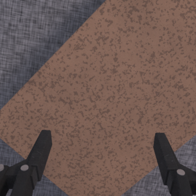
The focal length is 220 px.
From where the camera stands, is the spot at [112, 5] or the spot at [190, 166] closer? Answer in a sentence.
Comparing the spot at [112, 5] with the spot at [190, 166], the nearer to the camera is the spot at [112, 5].
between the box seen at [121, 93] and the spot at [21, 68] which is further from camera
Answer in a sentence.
Checking the box seen at [121, 93] against the spot at [21, 68], the farther from the camera turns out to be the spot at [21, 68].
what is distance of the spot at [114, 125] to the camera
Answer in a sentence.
From the viewpoint of this photo, the spot at [114, 125] is 9.8 inches away.
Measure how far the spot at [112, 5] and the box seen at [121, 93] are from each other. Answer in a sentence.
distance from the spot at [112, 5] to the box seen at [121, 93] is roughly 3.4 inches
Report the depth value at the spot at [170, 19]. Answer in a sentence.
The z-distance from the camera to the spot at [170, 19] is 8.7 inches.
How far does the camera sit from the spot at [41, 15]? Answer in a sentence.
In this image, the depth of the spot at [41, 15] is roughly 11.1 inches.
